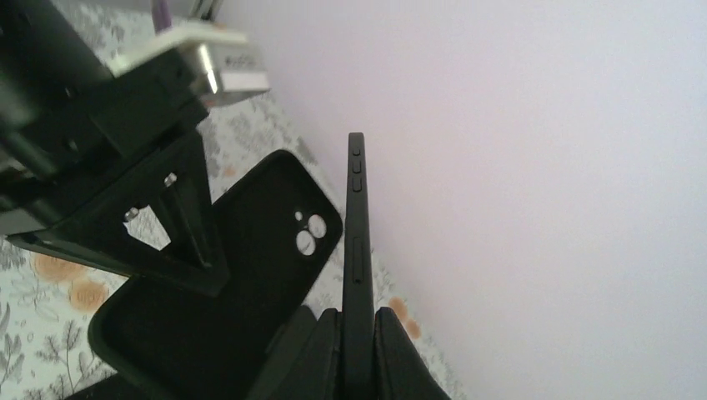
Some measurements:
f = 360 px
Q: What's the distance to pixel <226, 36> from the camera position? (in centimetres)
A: 17.6 centimetres
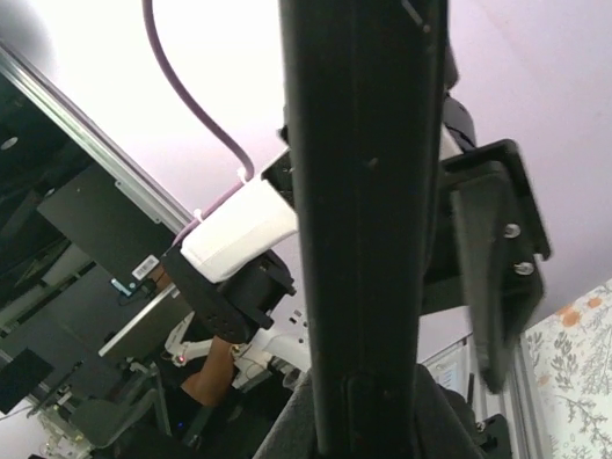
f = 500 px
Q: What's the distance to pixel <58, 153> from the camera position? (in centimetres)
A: 454.9 centimetres
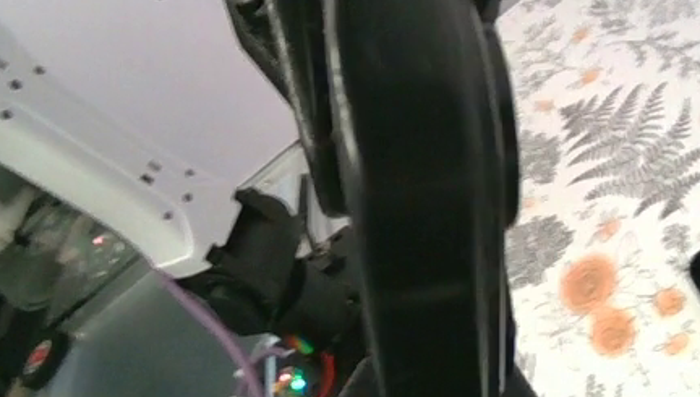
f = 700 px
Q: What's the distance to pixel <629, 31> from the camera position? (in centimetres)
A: 54.1 centimetres
